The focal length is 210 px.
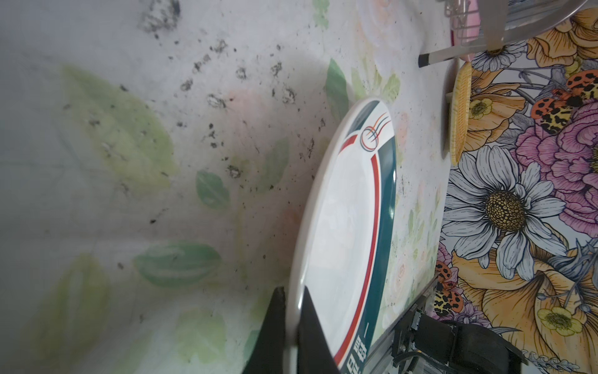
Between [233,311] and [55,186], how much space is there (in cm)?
9.2

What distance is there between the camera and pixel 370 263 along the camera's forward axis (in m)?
0.207

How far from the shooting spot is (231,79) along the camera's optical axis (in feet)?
0.332

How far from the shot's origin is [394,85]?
0.800 feet

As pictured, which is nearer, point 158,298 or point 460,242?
point 158,298

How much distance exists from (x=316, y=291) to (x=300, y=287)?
0.068 metres

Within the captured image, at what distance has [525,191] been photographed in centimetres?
56.0

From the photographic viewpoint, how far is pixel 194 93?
90 millimetres

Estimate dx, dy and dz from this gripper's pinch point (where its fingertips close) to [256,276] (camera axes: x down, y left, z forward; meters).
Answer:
(0.003, 0.020, 0.030)

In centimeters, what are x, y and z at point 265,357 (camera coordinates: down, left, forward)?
(4.7, 0.7, 5.9)

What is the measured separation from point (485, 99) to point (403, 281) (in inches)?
24.27

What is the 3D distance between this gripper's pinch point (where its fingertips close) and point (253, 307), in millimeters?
43

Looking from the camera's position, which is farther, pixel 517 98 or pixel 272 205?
pixel 517 98

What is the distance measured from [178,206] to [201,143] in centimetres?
2.7

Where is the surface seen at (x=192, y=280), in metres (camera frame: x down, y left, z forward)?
(0.043, 0.046, 0.097)

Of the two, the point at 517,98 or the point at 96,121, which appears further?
the point at 517,98

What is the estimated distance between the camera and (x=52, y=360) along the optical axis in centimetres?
6.7

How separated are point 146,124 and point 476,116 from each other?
859 mm

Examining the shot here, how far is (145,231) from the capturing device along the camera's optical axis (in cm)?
8.2

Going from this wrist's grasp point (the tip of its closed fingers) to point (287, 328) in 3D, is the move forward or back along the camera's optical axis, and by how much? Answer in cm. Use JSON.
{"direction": "back", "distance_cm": 2.2}

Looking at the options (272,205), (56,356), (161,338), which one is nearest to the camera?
(56,356)

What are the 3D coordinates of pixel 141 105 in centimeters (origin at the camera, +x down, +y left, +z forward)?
(-2.6, 5.5, 7.7)

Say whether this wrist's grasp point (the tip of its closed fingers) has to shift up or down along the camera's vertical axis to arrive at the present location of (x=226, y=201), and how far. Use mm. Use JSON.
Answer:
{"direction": "up", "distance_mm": 41}

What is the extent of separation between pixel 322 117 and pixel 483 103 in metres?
0.762

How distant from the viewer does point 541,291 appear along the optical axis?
1.721ft

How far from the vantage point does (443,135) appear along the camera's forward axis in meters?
0.486

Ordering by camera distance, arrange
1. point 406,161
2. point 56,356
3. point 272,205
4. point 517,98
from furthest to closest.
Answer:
1. point 517,98
2. point 406,161
3. point 272,205
4. point 56,356
